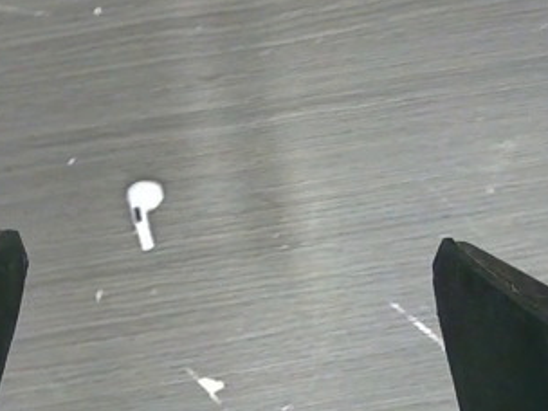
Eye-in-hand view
Determine the distance from the point at (512, 83) to the point at (276, 219). Measure in mm.
134
Estimate the distance between the camera and the point at (74, 11). Measure in mm.
328
Work out how far the point at (512, 83) is from the camera's viewpoint. Measure in mm.
350
Roughly how far is the point at (74, 11) from the point at (438, 368) in the actual scene (mm)?
247
